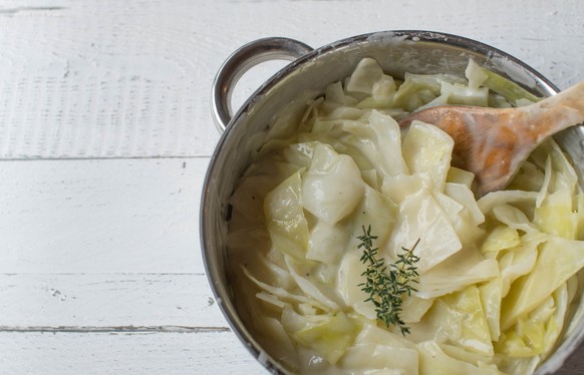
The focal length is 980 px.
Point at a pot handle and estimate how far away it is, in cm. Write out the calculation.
Pixel: (246, 64)
Edge pixels: (211, 103), (288, 38)
Apparent size = √((288 - 211)² + (103 - 38)²) = 101 px
Real size ≈ 5.6 cm
Depth = focal length × real size / apparent size = 980 × 5.6 / 101 = 54.3 cm
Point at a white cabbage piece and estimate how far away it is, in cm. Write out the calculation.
Pixel: (287, 217)
Edge pixels: (285, 179), (291, 255)
Apparent size = √((291 - 285)² + (255 - 179)²) = 76 px
Real size ≈ 4.2 cm
Depth = focal length × real size / apparent size = 980 × 4.2 / 76 = 54.2 cm
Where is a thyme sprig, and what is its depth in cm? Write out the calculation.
Pixel: (387, 280)
Edge pixels: (370, 226), (403, 335)
Apparent size = √((403 - 370)² + (335 - 226)²) = 114 px
Real size ≈ 6.0 cm
Depth = focal length × real size / apparent size = 980 × 6.0 / 114 = 51.6 cm
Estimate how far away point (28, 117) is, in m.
0.653
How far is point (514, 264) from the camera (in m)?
0.522
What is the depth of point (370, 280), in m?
0.511
